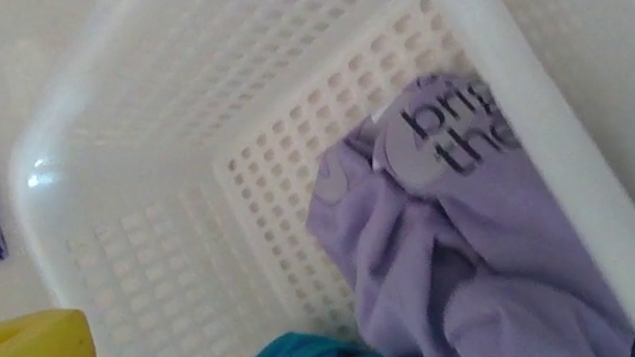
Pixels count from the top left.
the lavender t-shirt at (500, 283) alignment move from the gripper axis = Right 1.8 inches, down 2.0 inches
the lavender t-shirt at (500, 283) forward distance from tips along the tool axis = 2.9 inches
